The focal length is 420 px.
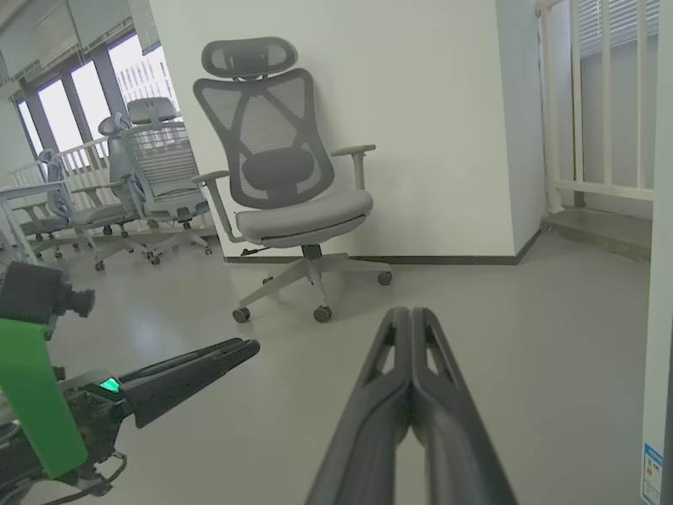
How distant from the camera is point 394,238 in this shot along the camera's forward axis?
6.213ft

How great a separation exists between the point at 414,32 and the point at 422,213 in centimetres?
70.7

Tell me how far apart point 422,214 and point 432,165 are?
0.718 ft

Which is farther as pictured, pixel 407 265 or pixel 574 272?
pixel 407 265

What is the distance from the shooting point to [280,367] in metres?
1.187

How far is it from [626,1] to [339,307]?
4.674 feet

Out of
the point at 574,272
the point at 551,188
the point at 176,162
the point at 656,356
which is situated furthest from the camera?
the point at 176,162

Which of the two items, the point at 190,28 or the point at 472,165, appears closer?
the point at 472,165

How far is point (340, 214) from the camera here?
4.728ft

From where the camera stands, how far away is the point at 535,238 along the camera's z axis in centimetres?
177.0

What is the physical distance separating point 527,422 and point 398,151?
1227 mm

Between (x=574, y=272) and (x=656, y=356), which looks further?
(x=574, y=272)

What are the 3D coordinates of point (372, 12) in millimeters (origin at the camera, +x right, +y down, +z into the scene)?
(138, -925, 1579)

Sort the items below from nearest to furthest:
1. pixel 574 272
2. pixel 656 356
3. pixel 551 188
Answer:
pixel 656 356
pixel 574 272
pixel 551 188

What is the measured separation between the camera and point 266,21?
72.87 inches

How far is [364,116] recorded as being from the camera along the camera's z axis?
1760mm

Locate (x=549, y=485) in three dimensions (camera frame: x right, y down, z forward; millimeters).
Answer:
(346, 383, 633)

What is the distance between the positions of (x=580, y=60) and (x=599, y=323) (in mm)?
1051

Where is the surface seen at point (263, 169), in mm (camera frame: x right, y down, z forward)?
(-288, -337, 1742)

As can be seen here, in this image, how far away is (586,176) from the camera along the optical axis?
1.544m

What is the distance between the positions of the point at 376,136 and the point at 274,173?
1.486 ft

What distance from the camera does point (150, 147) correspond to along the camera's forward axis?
325.3 cm

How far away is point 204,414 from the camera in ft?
3.418
